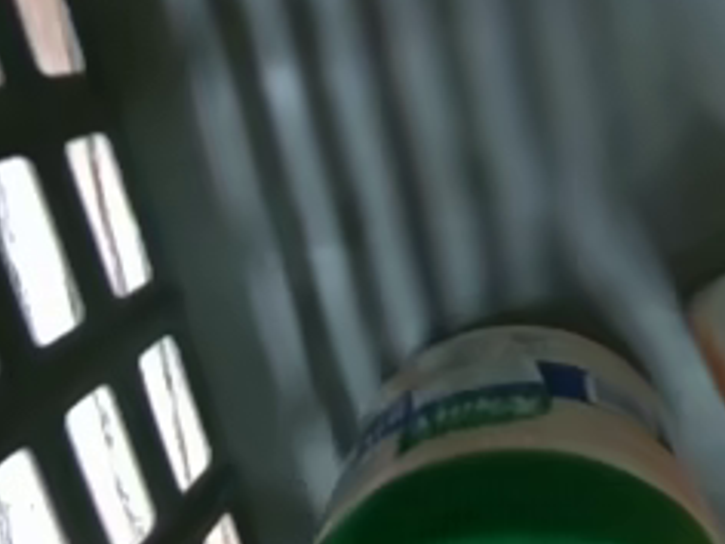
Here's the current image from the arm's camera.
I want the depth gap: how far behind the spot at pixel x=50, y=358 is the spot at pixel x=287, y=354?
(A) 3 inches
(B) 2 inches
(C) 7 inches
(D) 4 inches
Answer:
B
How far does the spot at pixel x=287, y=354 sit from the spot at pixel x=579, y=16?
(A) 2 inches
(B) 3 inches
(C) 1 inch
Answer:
B
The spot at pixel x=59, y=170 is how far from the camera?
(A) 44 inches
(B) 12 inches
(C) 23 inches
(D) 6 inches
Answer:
D
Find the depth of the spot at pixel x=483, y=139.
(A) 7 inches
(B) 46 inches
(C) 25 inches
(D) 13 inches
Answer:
A
